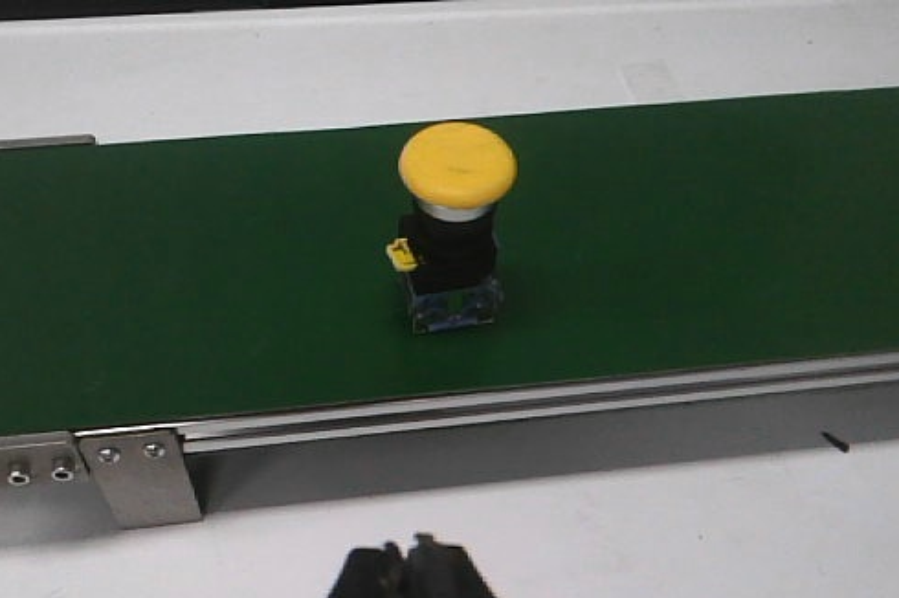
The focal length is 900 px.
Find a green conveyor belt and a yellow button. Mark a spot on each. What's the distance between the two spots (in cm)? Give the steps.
Green conveyor belt: at (173, 279), depth ≈ 35.4 cm
Yellow button: at (454, 164), depth ≈ 29.3 cm
Difference across the image ≈ 11.1 cm
Depth difference = 35.4 - 29.3 = 6.1 cm
Straight-line distance = √(difference across the image² + depth difference²) = √(11.1² + 6.1²) = 12.7 cm
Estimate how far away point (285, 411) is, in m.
0.320
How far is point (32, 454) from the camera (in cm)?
31.1
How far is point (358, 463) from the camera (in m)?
0.389
